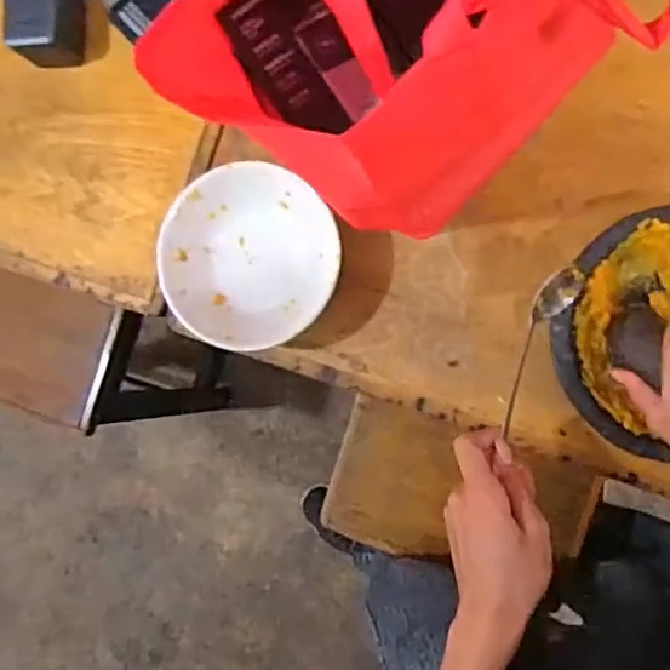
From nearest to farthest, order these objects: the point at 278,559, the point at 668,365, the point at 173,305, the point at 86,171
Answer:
1. the point at 668,365
2. the point at 173,305
3. the point at 86,171
4. the point at 278,559

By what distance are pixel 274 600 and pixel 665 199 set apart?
1.101 metres

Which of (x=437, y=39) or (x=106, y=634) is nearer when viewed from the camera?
(x=437, y=39)

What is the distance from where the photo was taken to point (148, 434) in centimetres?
141.5

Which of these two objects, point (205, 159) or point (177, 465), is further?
point (177, 465)

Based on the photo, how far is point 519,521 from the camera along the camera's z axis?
0.457 metres

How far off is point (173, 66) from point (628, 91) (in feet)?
1.243

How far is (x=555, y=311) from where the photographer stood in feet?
1.767

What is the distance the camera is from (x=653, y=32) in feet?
1.289

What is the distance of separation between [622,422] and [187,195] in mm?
408

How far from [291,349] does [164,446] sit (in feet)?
2.803

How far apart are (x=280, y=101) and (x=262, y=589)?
1.092m

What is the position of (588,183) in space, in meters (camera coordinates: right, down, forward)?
(0.219, -0.130, 0.588)

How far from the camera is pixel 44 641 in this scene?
1.497 meters

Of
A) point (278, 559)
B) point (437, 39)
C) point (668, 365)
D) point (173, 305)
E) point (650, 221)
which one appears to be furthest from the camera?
point (278, 559)

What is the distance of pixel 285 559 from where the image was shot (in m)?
1.376

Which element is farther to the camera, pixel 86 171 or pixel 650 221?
pixel 86 171

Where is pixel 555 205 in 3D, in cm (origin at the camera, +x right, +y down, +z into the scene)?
(19.2, -11.2, 59.4)

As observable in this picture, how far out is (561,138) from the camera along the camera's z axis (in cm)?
58.7

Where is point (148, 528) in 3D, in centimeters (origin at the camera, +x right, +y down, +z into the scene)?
(-36.9, 39.0, 141.1)

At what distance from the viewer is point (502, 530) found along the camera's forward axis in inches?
17.90

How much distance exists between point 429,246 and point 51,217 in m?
0.367

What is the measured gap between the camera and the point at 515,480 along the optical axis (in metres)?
0.473
